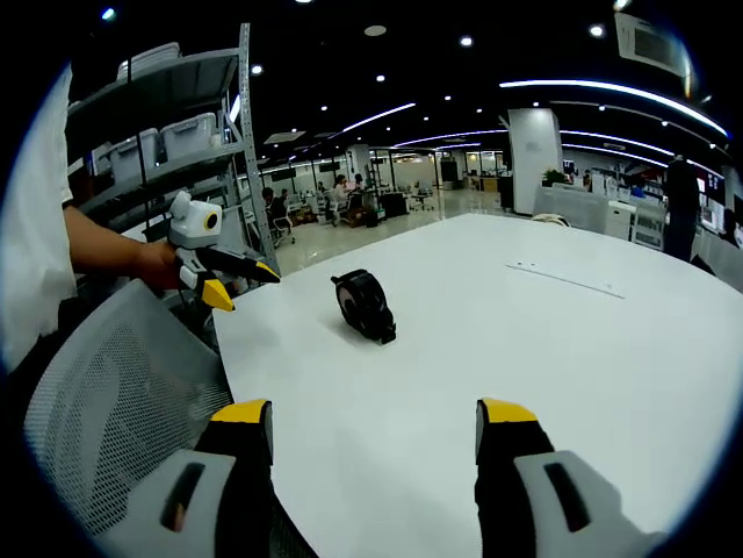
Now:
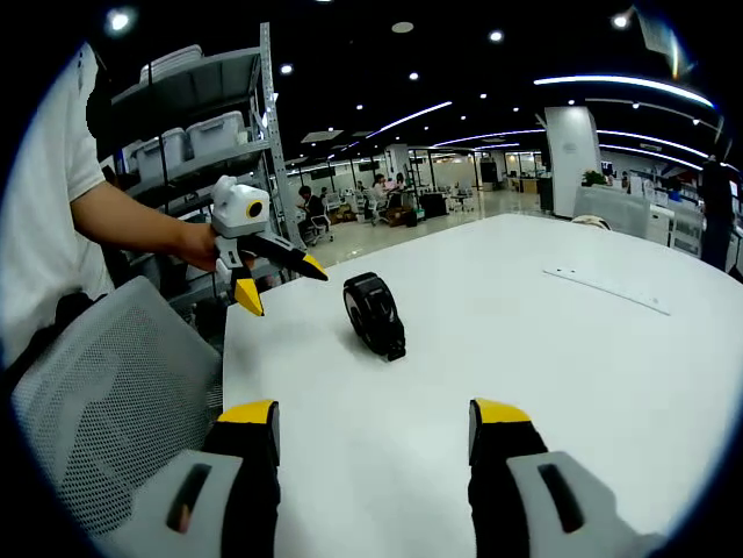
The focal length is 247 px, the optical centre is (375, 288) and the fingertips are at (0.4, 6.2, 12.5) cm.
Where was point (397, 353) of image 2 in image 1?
[389, 337]
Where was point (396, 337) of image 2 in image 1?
[386, 324]
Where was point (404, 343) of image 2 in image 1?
[394, 328]
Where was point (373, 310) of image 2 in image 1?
[367, 301]
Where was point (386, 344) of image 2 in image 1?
[378, 330]
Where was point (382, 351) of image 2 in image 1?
[376, 336]
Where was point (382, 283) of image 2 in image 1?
[373, 277]
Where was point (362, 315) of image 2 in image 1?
[358, 306]
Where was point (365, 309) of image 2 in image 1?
[360, 301]
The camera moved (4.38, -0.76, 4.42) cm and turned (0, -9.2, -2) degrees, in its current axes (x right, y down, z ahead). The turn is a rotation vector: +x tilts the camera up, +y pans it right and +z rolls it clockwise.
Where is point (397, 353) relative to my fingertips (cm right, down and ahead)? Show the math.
Match in image 1: (389, 337)
Lens distortion: small
With the camera's turn undone = (389, 337) rotated by (0, 9.2, 2) degrees = (428, 339)
Disparity in x = 428 - 397 = 31 px
Pixels from centre = 428 - 375 = 53 px
Depth = (focal length * move right - pixels from centre * move ahead) / disparity = (247 * 4.38 - 53 * 4.42) / 31 = (1081.86 - 234.26) / 31 = 847.6 / 31 = 27.3 cm
Right of the camera: about 2.5 cm
Down from the camera: about 7.4 cm
From the fingertips = (right, down, depth) - fingertips = (2.5, 7.4, 27.3) - (0.4, 6.2, 12.5) = (2.1, 1.2, 14.8) cm
Between the fingers? no
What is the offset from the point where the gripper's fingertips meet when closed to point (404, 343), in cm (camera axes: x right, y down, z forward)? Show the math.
Match in image 1: (394, 328)
Lens distortion: small
With the camera's turn undone = (394, 328) rotated by (0, 9.2, 2) degrees = (433, 330)
Disparity in x = 433 - 404 = 29 px
Pixels from centre = 433 - 375 = 58 px
Depth = (focal length * move right - pixels from centre * move ahead) / disparity = (247 * 4.38 - 58 * 4.42) / 29 = (1081.86 - 256.36) / 29 = 825.5 / 29 = 28.5 cm
Right of the camera: about 3.5 cm
Down from the camera: about 6.5 cm
From the fingertips = (right, down, depth) - fingertips = (3.5, 6.5, 28.5) - (0.4, 6.2, 12.5) = (3.1, 0.3, 16.0) cm
Between the fingers? no
